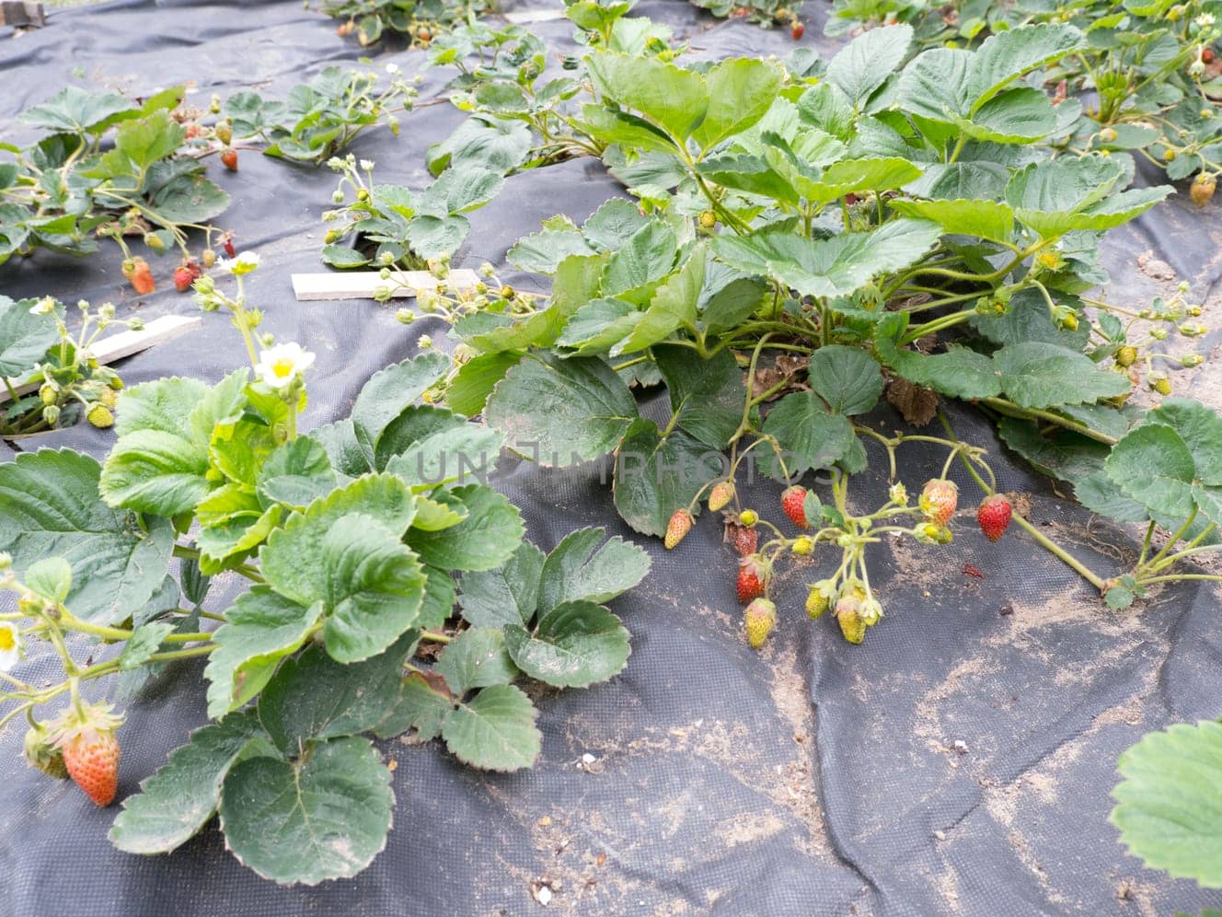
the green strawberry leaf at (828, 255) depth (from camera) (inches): 20
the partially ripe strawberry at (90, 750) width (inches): 1
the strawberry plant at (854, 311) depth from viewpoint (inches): 23
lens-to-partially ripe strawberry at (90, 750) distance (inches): 16
